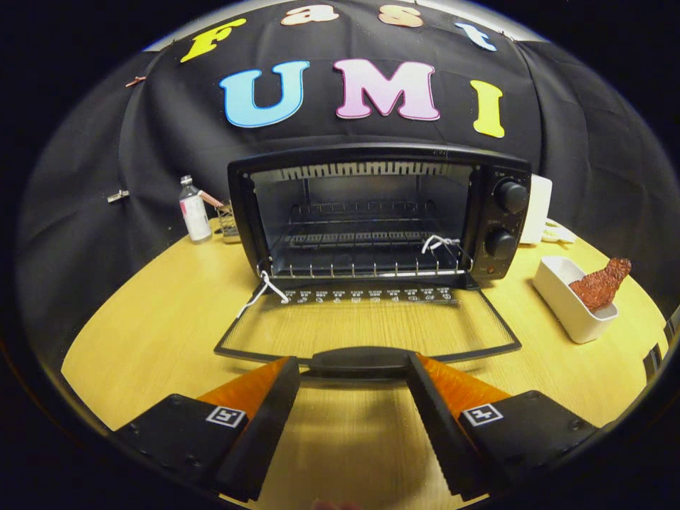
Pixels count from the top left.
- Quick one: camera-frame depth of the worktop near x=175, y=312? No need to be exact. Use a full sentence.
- The worktop near x=175, y=312 sits 26 cm from the camera.
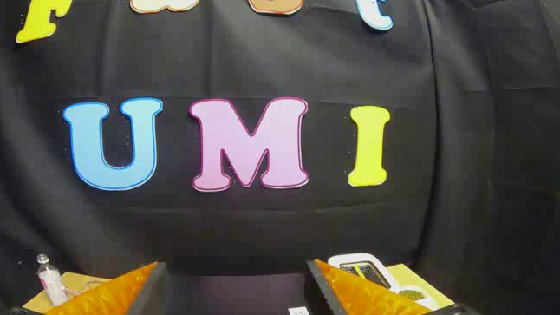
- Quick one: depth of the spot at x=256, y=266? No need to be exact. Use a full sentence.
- The spot at x=256, y=266 sits 87 cm from the camera.
